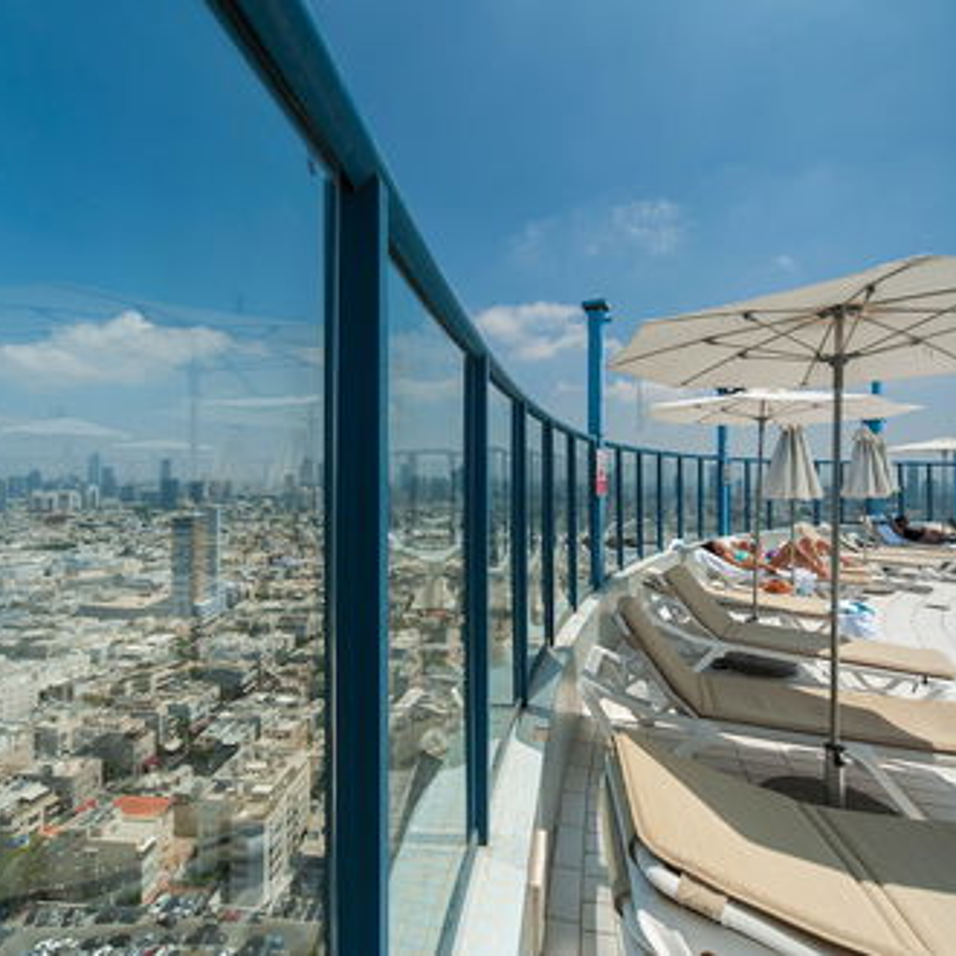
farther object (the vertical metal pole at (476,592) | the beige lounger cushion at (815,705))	beige lounger cushion
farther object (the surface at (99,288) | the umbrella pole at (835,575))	umbrella pole at (835,575)
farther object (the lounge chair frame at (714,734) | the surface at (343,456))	lounge chair frame at (714,734)
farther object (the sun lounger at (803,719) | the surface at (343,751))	sun lounger at (803,719)
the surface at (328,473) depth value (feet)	4
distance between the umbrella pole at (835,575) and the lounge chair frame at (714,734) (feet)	3
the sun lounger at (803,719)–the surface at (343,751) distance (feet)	8
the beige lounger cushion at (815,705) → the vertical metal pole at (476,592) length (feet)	6
